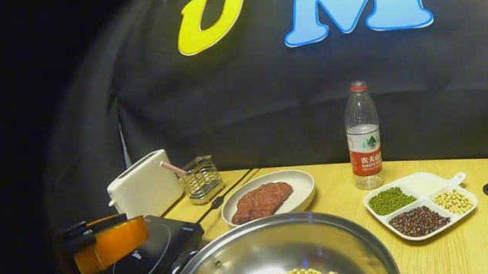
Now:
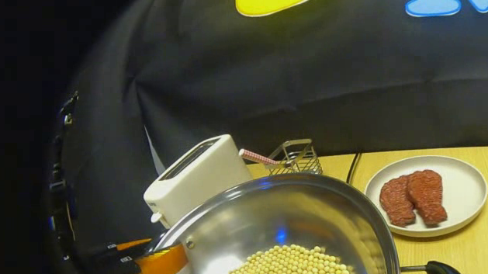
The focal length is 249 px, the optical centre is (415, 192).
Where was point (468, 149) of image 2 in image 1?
[341, 164]
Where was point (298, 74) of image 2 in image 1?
[216, 102]
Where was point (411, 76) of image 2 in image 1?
[288, 100]
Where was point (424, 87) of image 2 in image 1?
[299, 109]
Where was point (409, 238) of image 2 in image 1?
hidden
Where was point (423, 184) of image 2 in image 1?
[270, 193]
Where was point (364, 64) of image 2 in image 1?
[256, 93]
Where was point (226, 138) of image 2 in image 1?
[160, 153]
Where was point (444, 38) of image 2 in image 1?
[313, 63]
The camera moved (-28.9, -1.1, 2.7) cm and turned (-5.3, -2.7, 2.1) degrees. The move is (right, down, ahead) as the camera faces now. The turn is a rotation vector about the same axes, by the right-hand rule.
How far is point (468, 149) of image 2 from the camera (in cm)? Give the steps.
In image 1: (341, 164)
Lens distortion: too large to triangulate
Depth: about 55.8 cm
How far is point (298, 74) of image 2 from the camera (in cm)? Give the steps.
In image 1: (216, 102)
Lens distortion: too large to triangulate
Depth: about 46.4 cm
